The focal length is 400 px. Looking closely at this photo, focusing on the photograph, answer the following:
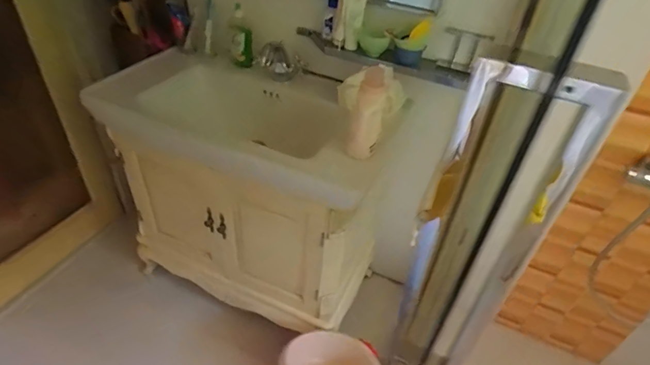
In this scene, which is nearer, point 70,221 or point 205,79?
point 205,79

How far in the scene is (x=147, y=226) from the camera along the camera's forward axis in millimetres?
1530

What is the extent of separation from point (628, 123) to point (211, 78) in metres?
1.18

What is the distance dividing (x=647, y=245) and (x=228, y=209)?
4.230ft

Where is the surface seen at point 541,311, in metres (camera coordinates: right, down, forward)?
(0.809, 0.482, 1.508)

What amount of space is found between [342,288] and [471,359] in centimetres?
59.0

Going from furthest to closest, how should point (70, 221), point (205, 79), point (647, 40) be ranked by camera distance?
point (70, 221), point (205, 79), point (647, 40)

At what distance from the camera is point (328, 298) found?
1.31 metres

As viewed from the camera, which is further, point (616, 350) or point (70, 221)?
point (70, 221)

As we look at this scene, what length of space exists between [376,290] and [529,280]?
1.949 ft

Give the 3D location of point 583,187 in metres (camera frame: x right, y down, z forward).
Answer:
(0.740, 0.016, 1.157)

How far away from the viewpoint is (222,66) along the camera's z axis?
1300 mm

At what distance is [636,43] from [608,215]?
1.699 ft

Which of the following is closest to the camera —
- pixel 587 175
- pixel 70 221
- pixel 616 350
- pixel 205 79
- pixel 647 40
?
pixel 647 40

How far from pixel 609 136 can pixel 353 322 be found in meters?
1.17

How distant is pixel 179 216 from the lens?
1.46 m

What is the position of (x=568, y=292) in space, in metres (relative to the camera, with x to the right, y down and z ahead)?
(0.849, 0.384, 1.411)

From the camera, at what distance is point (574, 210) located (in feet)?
4.05

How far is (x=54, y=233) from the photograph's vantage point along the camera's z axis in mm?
1644

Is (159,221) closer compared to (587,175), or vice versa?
(587,175)

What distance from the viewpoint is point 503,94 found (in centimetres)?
35.6

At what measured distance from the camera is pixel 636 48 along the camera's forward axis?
92.4 cm

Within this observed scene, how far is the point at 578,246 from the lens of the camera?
4.273 ft
